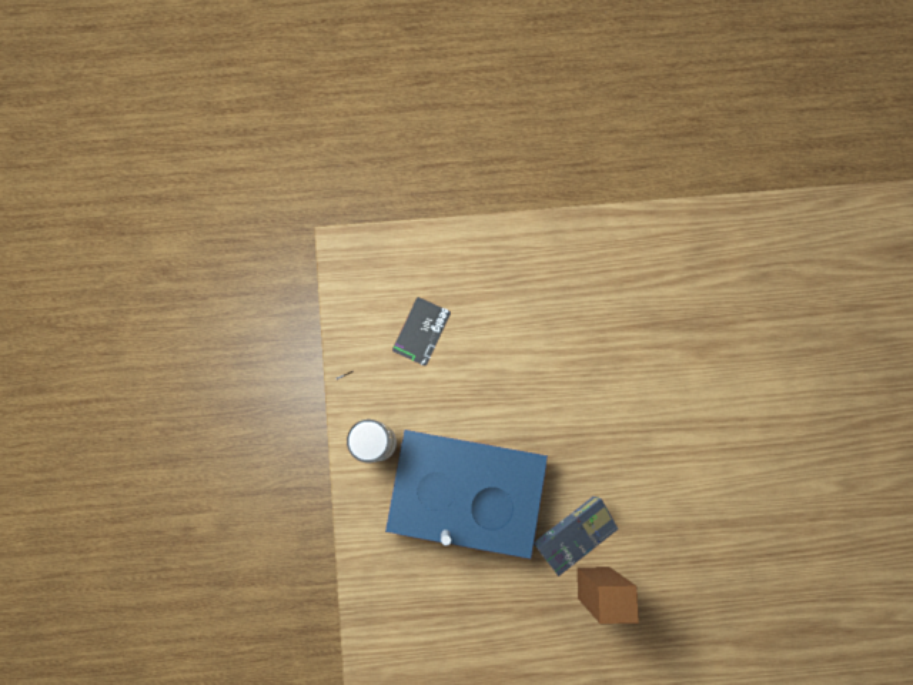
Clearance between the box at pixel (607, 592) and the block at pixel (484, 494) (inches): 2.8
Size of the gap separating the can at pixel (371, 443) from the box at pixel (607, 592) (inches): 11.6
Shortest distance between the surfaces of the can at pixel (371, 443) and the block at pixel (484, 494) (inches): 0.4
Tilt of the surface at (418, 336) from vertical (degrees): 90
